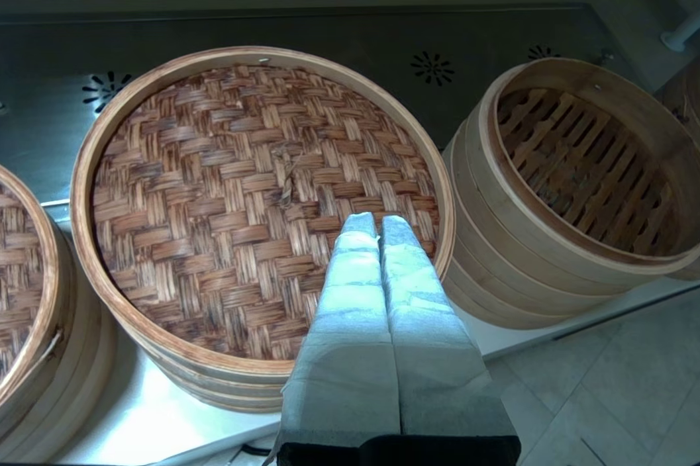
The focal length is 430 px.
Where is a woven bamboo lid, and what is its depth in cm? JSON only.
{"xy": [248, 146], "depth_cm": 31.0}
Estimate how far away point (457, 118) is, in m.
0.662
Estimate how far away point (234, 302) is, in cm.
26.8
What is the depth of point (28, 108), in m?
0.538
